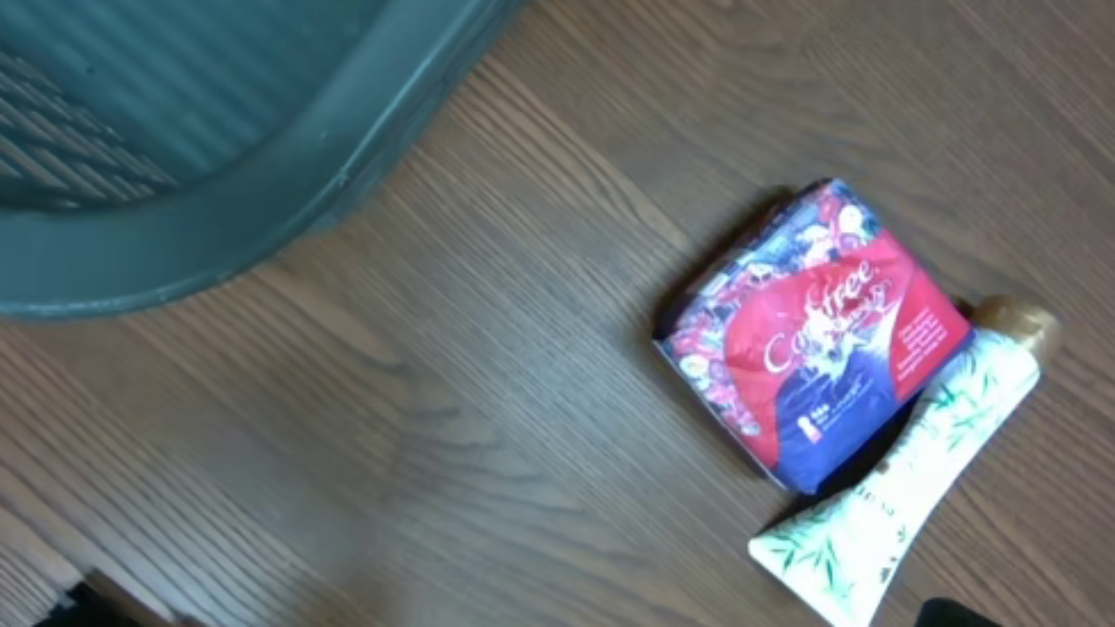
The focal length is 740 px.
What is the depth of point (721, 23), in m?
0.43
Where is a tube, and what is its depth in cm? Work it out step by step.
Position in the image: (835, 548)
Endpoints: (801, 596), (1044, 311)
Size in the image = sqrt((1044 - 801)^2 + (596 - 311)^2) = 375 px
Actual size: about 21.6 cm
Distance = focal length * actual size / size in the image = 740 * 21.6 / 375 = 42.6 cm
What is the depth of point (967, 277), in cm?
45.1
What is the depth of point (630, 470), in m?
0.43
